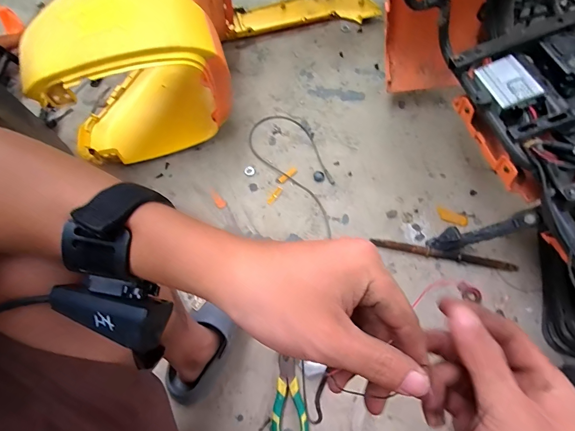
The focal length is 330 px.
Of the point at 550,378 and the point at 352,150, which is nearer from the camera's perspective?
the point at 550,378

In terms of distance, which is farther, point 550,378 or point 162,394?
point 162,394

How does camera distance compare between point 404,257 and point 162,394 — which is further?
point 404,257

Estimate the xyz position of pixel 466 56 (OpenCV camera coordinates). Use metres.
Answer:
(0.318, -0.282, 0.589)

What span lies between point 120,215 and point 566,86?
709 millimetres

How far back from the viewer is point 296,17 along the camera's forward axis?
3.064 ft

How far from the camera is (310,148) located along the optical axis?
0.778m

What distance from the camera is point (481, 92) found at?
0.569 m

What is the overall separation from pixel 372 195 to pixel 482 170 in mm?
255

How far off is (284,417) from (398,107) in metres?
0.729

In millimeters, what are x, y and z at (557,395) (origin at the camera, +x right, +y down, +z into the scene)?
(146, 97, 179)

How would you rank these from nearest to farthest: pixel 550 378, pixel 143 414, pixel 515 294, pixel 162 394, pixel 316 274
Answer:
pixel 316 274
pixel 550 378
pixel 143 414
pixel 162 394
pixel 515 294

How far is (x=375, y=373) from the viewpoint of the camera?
0.171 meters

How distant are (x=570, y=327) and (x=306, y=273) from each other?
0.604m

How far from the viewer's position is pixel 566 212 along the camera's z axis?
1.558 ft

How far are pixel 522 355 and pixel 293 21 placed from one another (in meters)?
0.974

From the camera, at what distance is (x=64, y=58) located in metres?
0.533

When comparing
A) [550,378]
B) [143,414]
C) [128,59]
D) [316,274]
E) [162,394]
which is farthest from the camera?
[128,59]

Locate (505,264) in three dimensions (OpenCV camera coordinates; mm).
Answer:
(431, 97, 655)

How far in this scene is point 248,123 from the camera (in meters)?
0.810

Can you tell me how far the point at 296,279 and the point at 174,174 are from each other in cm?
65.1

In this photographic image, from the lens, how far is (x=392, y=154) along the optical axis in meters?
0.770

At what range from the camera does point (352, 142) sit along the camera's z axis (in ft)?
2.557
